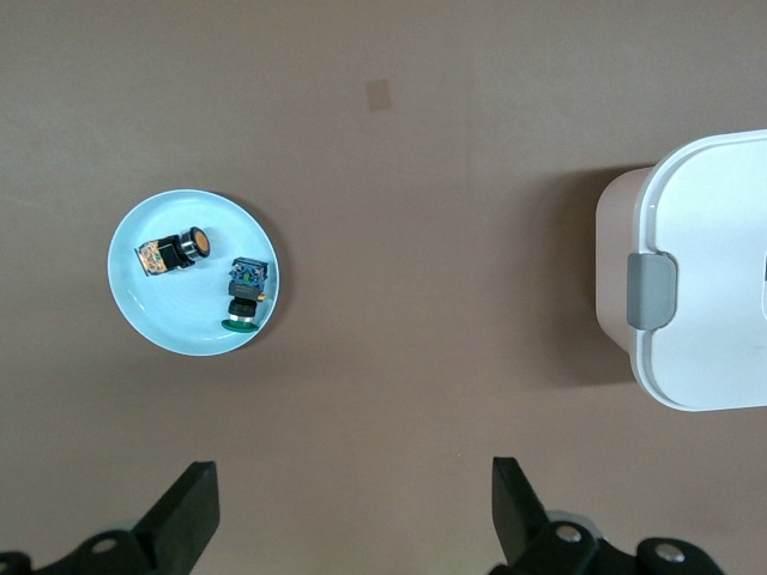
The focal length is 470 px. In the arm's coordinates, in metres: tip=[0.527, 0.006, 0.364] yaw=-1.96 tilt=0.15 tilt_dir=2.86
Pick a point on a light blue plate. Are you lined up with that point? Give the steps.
Light blue plate: at (176, 308)
Where the gripper would land: (372, 270)
Error right in the picture ≈ -0.224 m
Error up in the picture ≈ -0.038 m
Picture right, in the arm's axes = (cos(yaw), sin(yaw)) = (cos(-1.96), sin(-1.96)) = (-0.379, -0.925)
Picture up, in the arm's axes = (-sin(yaw), cos(yaw)) = (0.925, -0.379)
Move = error right × picture right + error up × picture up = -0.224 × (-0.379, -0.925) + (-0.038) × (0.925, -0.379) = (0.050, 0.222) m
Target = tip + move = (0.527, 0.006) + (0.050, 0.222) = (0.577, 0.228) m
Distance to move = √(0.050² + 0.222²) = 0.228 m
Lined up (within 0.02 m)? 0.228 ≥ 0.02, so no
